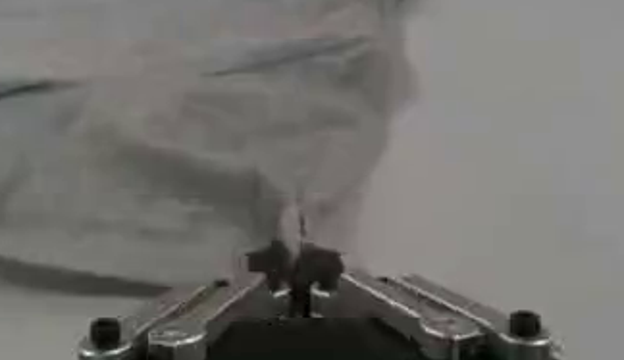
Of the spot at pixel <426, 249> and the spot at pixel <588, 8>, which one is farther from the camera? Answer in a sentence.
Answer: Given the spot at pixel <588, 8> and the spot at pixel <426, 249>, the farther one from the lens is the spot at pixel <588, 8>.
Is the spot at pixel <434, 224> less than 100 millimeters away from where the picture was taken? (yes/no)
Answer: No.
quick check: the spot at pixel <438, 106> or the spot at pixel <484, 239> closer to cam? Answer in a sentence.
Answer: Looking at the spot at pixel <438, 106> and the spot at pixel <484, 239>, what sits nearer the lens is the spot at pixel <484, 239>.
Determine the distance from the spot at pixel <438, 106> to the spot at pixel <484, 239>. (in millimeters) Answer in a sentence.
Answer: The Euclidean distance from the spot at pixel <438, 106> to the spot at pixel <484, 239> measures 73 millimeters.
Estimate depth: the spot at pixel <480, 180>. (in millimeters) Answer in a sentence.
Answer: In this image, the depth of the spot at pixel <480, 180> is roughly 246 millimeters.
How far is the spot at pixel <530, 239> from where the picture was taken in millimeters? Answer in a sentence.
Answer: The range from the camera to the spot at pixel <530, 239> is 226 millimeters.
